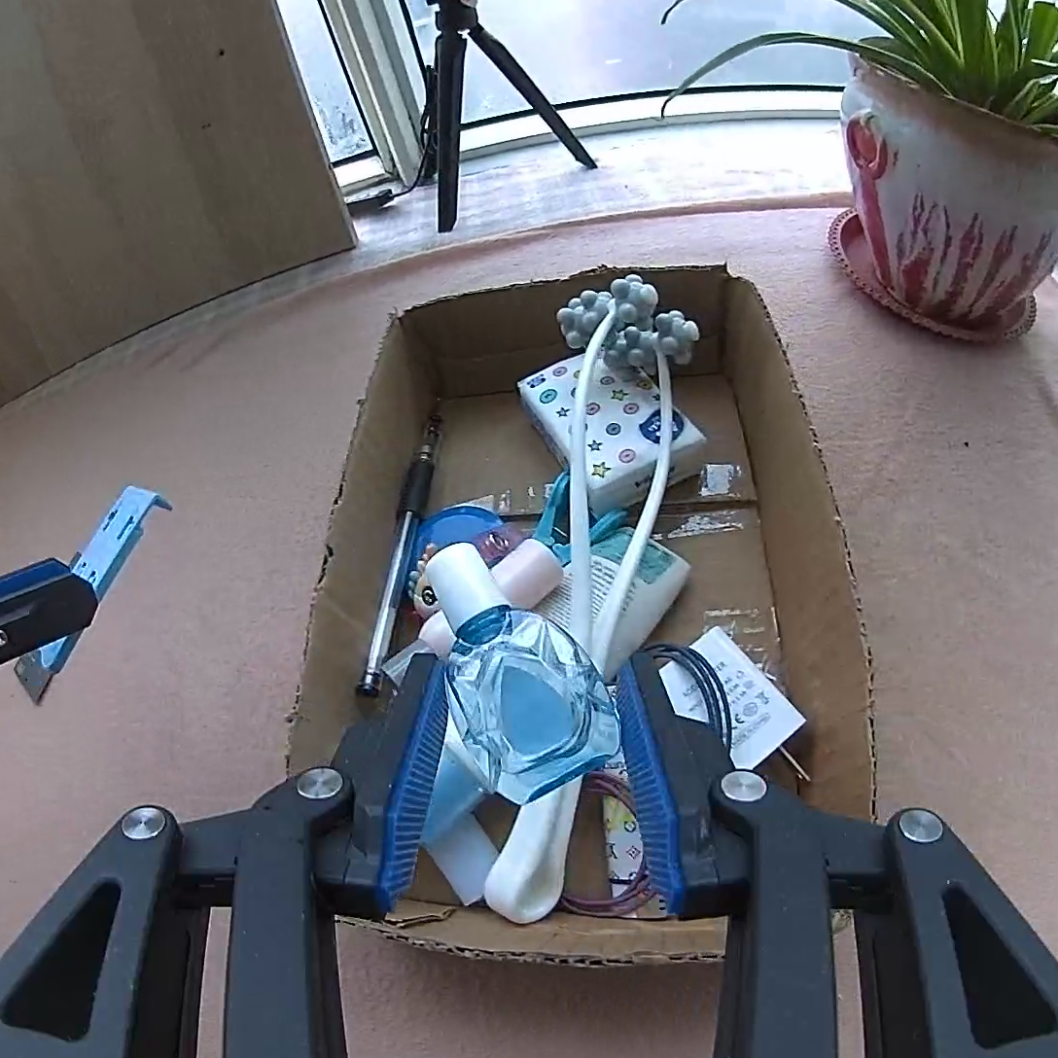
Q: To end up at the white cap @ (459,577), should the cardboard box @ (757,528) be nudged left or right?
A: Left.
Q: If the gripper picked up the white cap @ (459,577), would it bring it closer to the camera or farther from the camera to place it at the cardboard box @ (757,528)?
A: Farther.
